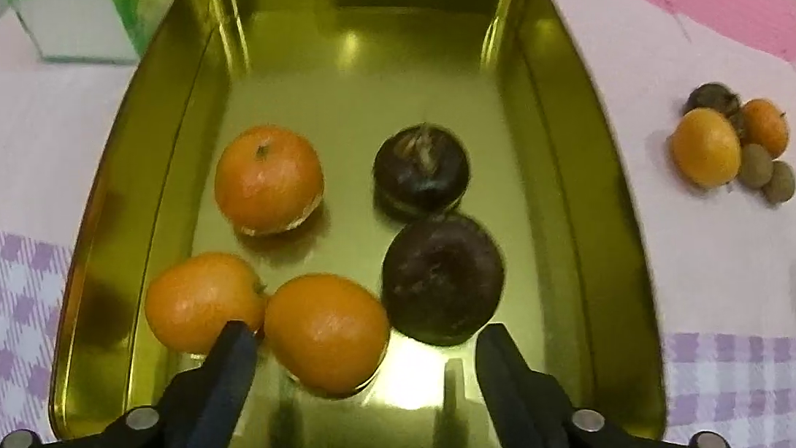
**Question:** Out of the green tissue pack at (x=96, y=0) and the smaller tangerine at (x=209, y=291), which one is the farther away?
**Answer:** The green tissue pack.

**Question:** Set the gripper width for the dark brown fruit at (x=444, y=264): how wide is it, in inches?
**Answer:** 1.6 in.

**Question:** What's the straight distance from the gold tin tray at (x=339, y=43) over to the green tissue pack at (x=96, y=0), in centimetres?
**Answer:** 13.8 cm.

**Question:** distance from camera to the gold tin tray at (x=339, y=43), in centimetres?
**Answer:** 22.8 cm.

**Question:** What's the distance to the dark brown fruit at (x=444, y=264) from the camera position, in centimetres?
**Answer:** 14.0 cm.

